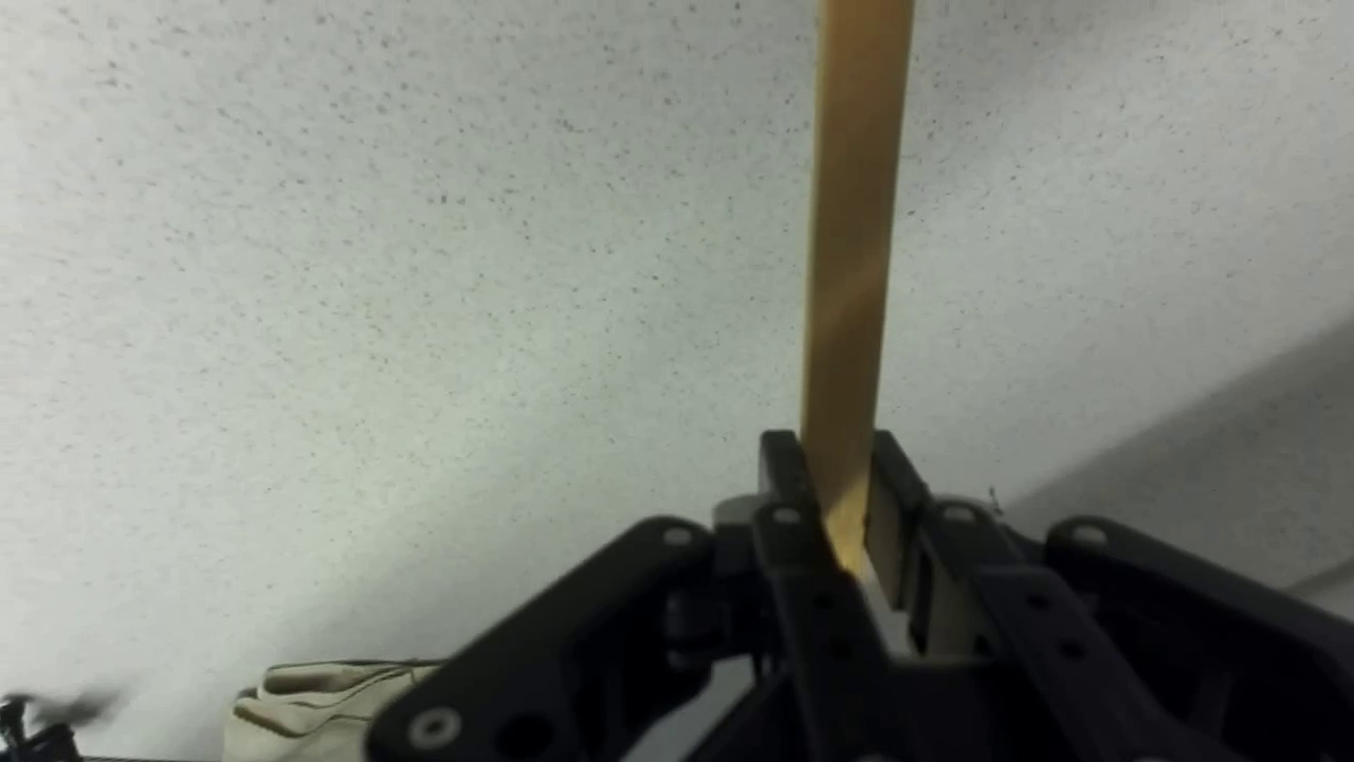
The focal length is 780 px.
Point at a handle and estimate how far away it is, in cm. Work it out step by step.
Position in the image: (853, 234)
Edges: (806, 287), (887, 290)
Apparent span = sqrt((887 - 806)^2 + (290 - 287)^2) = 81 px
True span: about 1.4 cm
Depth = focal length * true span / apparent span = 780 * 1.4 / 81 = 13.5 cm
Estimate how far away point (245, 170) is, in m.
0.250
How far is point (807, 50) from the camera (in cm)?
25.5
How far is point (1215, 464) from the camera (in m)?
0.483
